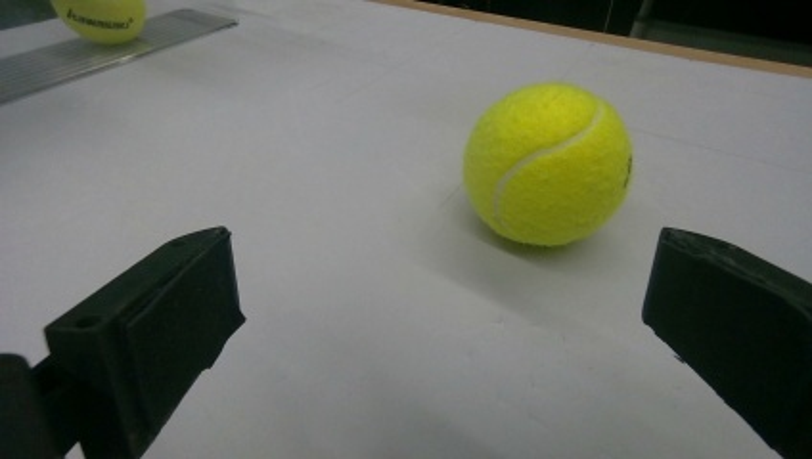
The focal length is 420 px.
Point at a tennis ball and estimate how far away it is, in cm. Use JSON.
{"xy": [548, 148], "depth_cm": 14.2}
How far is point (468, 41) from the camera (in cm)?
37.9
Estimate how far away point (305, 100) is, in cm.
29.3
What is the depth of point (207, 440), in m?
0.125
